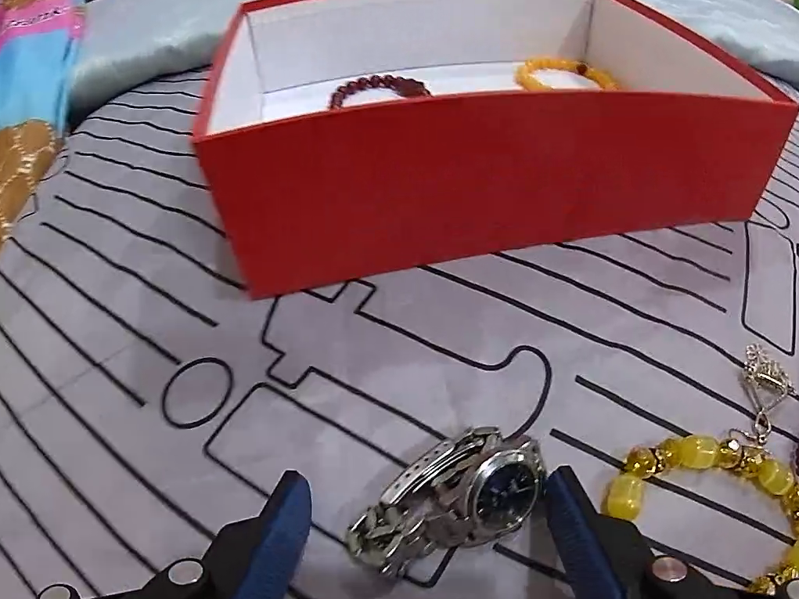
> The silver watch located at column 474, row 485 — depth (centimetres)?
11.0 cm
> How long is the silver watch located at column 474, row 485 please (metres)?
0.054 m
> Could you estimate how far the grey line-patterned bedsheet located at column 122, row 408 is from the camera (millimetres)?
136 mm
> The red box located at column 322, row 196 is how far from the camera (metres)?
0.134 m
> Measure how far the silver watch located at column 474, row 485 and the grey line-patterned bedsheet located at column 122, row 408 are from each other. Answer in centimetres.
11.6 cm
